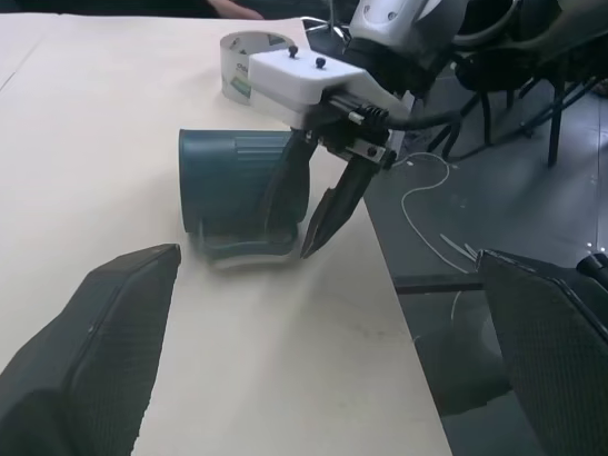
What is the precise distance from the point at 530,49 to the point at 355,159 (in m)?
0.184

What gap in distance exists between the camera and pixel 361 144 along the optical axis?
0.270m

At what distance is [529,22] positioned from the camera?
1.088 feet

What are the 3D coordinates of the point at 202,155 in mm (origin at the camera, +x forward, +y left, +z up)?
(326, 75, 54)

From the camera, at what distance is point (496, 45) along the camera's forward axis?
0.345 metres

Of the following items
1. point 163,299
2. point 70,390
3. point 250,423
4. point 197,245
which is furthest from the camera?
point 197,245

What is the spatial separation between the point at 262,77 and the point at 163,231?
178 mm

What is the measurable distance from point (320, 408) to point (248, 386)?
4.7 cm

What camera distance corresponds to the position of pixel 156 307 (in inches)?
3.32

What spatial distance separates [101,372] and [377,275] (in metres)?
0.297

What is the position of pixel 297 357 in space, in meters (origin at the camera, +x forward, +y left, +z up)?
(0.290, 0.004, -0.086)

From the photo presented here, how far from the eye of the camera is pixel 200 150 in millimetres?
327

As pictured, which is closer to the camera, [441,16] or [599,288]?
[599,288]

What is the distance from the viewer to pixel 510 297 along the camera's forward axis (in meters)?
0.088

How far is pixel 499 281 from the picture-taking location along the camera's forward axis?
0.093 meters

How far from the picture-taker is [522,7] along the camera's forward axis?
12.92 inches

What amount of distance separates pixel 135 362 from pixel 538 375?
0.230ft

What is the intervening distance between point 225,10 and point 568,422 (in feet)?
3.654

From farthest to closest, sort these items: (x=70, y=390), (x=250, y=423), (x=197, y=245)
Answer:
1. (x=197, y=245)
2. (x=250, y=423)
3. (x=70, y=390)

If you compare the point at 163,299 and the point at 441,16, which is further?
the point at 441,16

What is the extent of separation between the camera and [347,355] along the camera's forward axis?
0.294 metres

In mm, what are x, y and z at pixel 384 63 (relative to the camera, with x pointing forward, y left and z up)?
(274, -50, 102)
